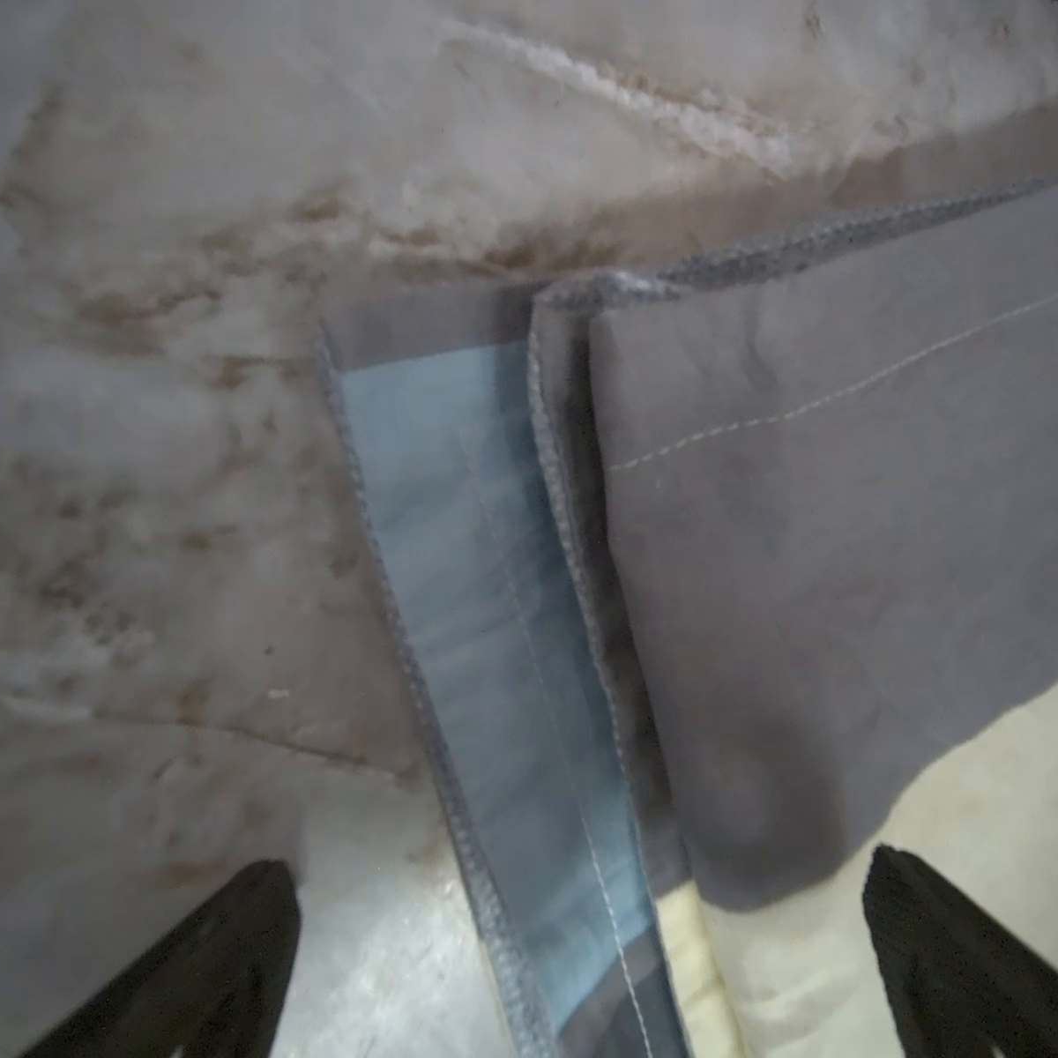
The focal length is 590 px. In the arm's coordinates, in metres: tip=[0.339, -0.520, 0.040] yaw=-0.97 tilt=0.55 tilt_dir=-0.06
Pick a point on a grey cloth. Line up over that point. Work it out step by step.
Grey cloth: pixel (942, 450)
Where the gripper would land: (559, 831)
Error right in the image ≈ 0.077 m
Error up in the image ≈ 0.066 m
Image right, in the arm's axes = (cos(yaw), sin(yaw)) = (cos(-0.97), sin(-0.97)) = (0.565, -0.825)
Image up, in the arm's axes = (-sin(yaw), cos(yaw)) = (0.825, 0.565)
Move = error right * image right + error up * image up = 0.077 * (0.565, -0.825) + 0.066 * (0.825, 0.565) = (0.098, -0.026) m
New position = tip + move = (0.339, -0.520) + (0.098, -0.026) = (0.437, -0.546) m
Length of the move = sqrt(0.098^2 + (-0.026)^2) = 0.101 m
Already lined up (within 0.02 m)? 0.101 >= 0.02, so no
